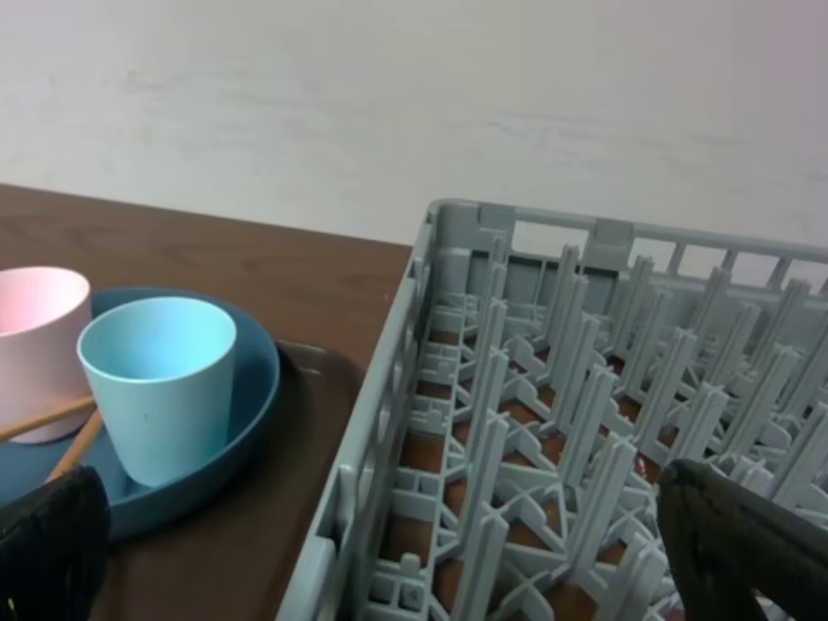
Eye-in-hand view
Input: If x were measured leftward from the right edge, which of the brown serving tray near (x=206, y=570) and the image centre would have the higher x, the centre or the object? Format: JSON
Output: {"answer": "the object"}
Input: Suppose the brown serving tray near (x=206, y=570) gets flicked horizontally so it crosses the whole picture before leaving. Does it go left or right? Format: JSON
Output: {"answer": "right"}
